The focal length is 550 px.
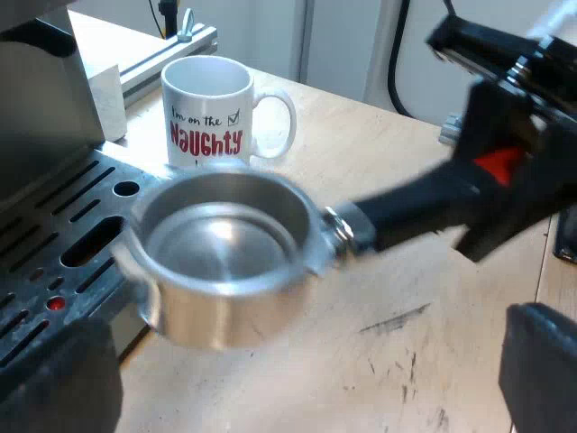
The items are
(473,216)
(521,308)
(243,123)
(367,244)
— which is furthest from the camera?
(243,123)

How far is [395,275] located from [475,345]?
0.277 ft

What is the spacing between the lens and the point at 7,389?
85 millimetres

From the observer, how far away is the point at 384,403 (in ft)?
1.196

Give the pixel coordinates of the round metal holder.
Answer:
(225, 316)

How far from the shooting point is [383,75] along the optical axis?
139.9cm

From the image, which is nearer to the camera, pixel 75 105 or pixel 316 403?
pixel 316 403

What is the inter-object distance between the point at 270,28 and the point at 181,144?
901mm

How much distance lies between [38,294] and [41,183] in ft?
0.368

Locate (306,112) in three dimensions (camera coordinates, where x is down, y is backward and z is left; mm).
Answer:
(-140, -647, -13)

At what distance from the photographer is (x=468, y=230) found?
263 millimetres

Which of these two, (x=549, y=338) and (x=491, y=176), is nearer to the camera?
(x=549, y=338)

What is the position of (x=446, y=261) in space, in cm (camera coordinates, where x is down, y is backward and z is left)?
(2.7, -47.6, -13.1)

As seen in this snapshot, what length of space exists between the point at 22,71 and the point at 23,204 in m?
0.091

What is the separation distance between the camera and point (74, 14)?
784 mm

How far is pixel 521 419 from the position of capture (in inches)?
4.45

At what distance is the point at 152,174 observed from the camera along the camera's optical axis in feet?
1.416

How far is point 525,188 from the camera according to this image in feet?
0.799
